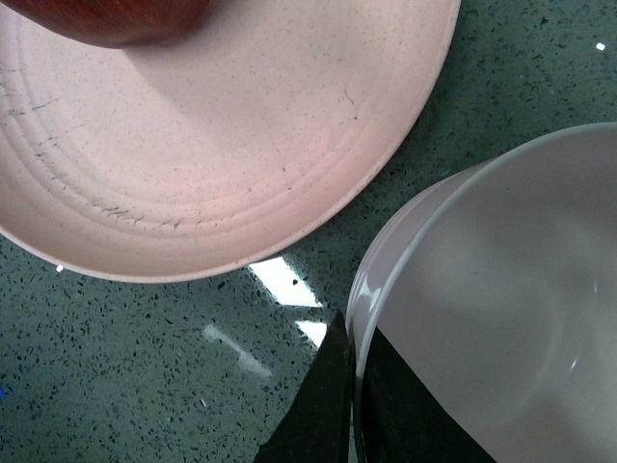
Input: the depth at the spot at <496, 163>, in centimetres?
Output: 8.7 centimetres
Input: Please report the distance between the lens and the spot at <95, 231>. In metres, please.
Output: 0.162 metres
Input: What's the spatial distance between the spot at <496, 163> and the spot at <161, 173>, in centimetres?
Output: 13.8 centimetres
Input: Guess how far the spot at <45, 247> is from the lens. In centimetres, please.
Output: 15.1 centimetres
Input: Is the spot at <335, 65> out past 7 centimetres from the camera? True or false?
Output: true
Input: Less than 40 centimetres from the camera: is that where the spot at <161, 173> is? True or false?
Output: true
